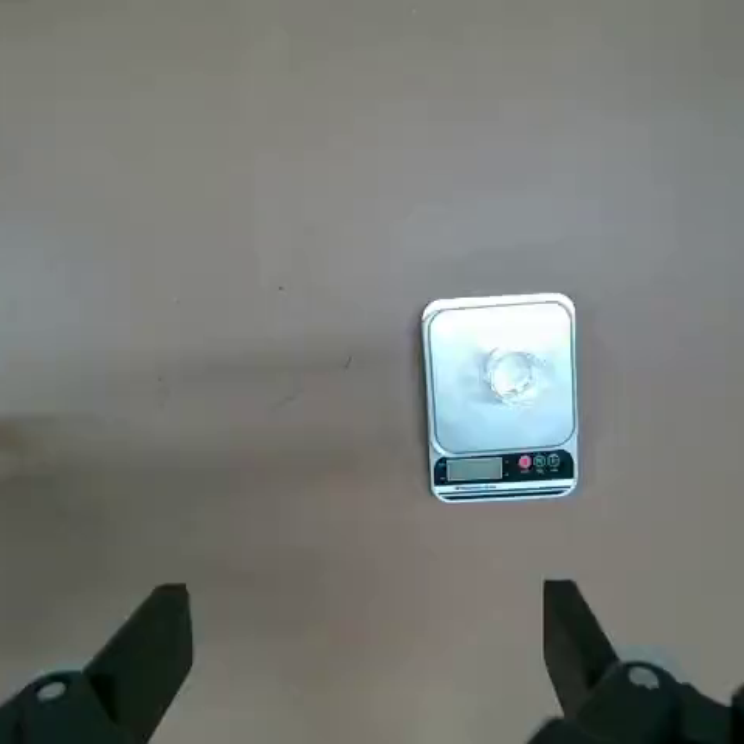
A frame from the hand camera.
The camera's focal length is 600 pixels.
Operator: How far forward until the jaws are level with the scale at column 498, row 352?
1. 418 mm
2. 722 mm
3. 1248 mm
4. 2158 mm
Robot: 1
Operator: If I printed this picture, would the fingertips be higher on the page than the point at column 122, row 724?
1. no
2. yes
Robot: 2
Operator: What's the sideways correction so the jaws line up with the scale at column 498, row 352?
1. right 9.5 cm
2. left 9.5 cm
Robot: 1
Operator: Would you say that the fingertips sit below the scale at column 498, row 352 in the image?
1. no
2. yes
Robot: 2
